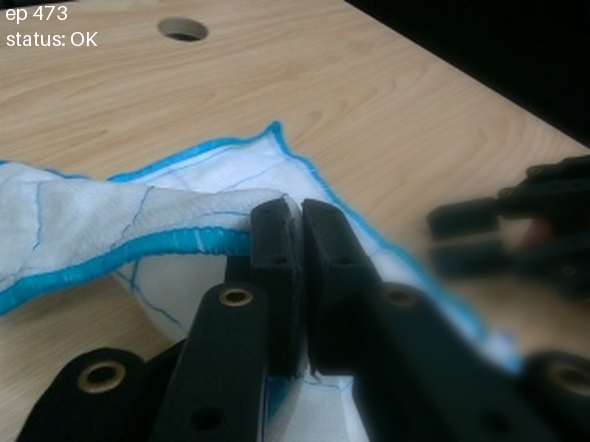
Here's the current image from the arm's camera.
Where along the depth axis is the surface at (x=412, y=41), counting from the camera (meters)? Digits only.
0.532
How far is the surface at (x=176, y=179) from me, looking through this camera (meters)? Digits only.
0.249
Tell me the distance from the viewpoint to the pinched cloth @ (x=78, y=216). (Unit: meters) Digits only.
0.149
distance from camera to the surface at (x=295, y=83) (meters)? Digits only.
0.368
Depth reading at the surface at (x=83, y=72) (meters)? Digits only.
0.300
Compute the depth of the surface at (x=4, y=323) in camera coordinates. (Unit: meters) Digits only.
0.171
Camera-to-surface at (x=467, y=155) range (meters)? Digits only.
0.363
